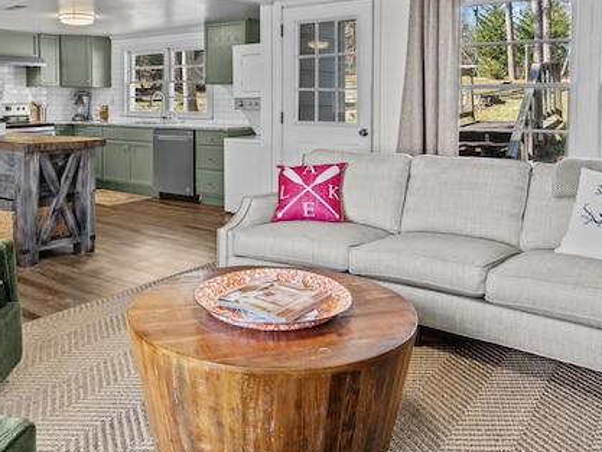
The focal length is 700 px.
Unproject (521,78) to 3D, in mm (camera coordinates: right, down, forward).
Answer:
(1591, -1067, 5221)

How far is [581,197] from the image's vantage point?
11.2 ft

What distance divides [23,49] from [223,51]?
2.95m

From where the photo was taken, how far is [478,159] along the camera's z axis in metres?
4.06

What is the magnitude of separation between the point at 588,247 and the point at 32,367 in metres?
2.54

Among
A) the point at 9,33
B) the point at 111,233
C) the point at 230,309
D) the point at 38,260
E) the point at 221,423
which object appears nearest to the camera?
the point at 221,423

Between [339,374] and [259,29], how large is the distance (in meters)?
6.19

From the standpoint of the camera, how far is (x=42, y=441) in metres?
2.34

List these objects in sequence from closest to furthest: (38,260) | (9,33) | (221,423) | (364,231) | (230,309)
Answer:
(221,423) < (230,309) < (364,231) < (38,260) < (9,33)

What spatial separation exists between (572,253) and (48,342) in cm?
251

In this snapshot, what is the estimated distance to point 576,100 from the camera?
4947 mm

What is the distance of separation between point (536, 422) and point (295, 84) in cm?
417

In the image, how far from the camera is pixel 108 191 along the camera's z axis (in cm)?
912

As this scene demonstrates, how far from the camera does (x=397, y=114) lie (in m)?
5.71

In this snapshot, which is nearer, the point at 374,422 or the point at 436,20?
the point at 374,422

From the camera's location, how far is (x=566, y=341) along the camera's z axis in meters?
2.98

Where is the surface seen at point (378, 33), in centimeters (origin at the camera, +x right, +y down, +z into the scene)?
(62, -154, 568)

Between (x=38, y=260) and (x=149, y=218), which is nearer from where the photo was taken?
(x=38, y=260)

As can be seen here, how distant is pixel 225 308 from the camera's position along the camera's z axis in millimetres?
2357

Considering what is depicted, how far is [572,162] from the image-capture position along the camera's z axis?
363 centimetres

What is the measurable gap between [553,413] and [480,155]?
3.09 m

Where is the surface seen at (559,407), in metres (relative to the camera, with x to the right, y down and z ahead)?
(1.00, 0.70, 2.81)
